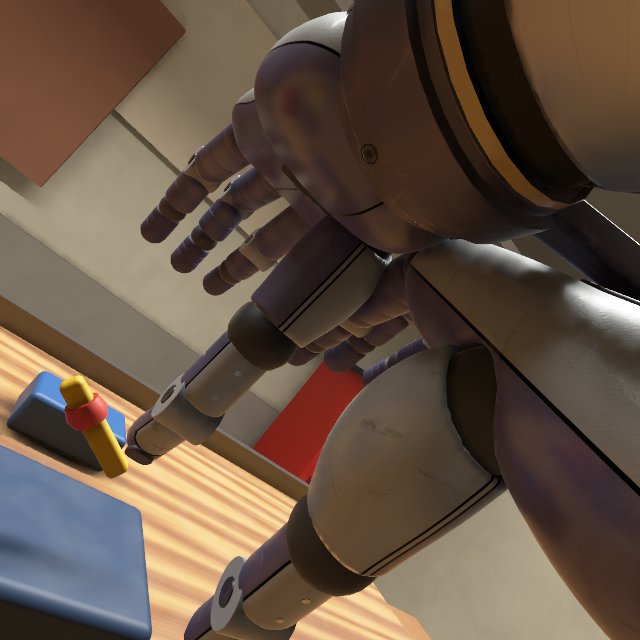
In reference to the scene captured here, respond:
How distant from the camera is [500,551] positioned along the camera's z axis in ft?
10.301

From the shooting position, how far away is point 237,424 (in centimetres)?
390.0

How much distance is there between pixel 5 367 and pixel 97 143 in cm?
293.1

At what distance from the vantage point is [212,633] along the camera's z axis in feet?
0.402

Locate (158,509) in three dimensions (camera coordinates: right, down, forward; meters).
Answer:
(-0.202, 0.237, 0.554)

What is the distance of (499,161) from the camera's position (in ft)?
0.243

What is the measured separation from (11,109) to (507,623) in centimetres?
444.1

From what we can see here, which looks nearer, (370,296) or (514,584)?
(370,296)

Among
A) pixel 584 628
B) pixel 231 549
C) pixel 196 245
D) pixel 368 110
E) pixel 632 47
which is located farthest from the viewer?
pixel 584 628

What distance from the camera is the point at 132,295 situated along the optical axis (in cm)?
332.3

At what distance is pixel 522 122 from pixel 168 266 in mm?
3536

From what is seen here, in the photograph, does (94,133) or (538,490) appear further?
(94,133)

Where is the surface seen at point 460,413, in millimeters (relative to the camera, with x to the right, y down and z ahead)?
(25, 17, 78)

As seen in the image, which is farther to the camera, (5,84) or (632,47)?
(5,84)

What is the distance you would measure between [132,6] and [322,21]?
11.446ft

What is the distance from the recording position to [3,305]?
0.682m

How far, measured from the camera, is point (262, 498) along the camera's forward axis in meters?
0.860

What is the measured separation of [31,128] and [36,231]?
65.1 centimetres

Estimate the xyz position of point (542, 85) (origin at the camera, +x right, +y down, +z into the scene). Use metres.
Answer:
(0.031, -0.033, 0.062)

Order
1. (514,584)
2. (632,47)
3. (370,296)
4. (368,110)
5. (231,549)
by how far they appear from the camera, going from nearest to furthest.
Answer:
(632,47) → (368,110) → (370,296) → (231,549) → (514,584)

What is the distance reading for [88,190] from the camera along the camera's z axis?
304.3 centimetres

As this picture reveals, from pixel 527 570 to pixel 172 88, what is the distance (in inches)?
159.86

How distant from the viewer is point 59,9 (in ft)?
8.630
